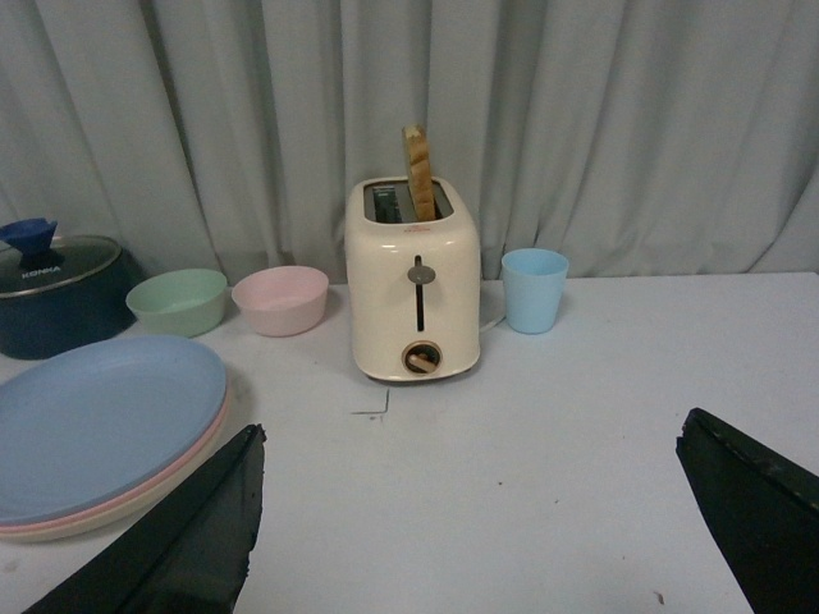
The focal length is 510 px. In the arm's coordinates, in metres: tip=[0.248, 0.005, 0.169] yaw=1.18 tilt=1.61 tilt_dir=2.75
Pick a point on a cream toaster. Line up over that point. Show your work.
Cream toaster: at (412, 301)
Where the gripper would land: below the picture
Offset right in the picture ≈ -0.010 m
Offset up in the picture ≈ 0.343 m
Picture right, in the arm's axes = (cos(yaw), sin(yaw)) = (cos(1.18), sin(1.18)) = (0.381, 0.925)
Picture up, in the arm's axes = (-sin(yaw), cos(yaw)) = (-0.925, 0.381)
Move = offset right × picture right + offset up × picture up = -0.010 × (0.381, 0.925) + 0.343 × (-0.925, 0.381) = (-0.321, 0.121) m
Target = tip + move = (0.248, 0.005) + (-0.321, 0.121) = (-0.073, 0.126) m
Distance to move = √((-0.321)² + 0.121²) = 0.343 m
Lined up to begin with (within 0.02 m)? 0.343 ≥ 0.02, so no
